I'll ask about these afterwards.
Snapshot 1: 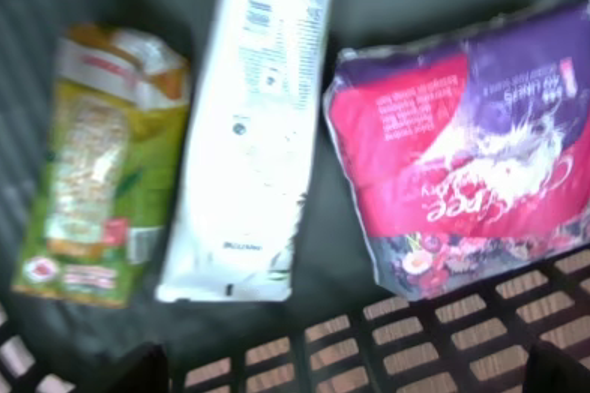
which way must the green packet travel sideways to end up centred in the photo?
right
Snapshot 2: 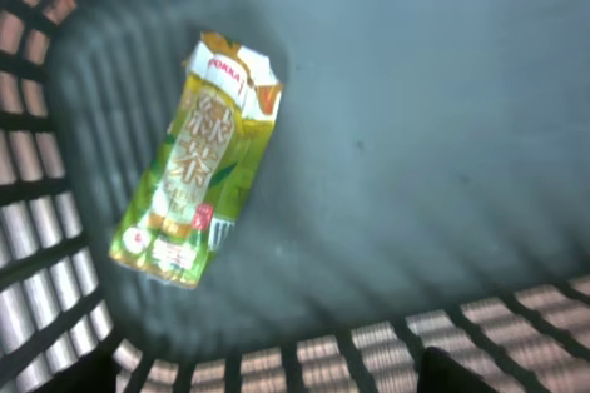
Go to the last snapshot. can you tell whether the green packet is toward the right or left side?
left
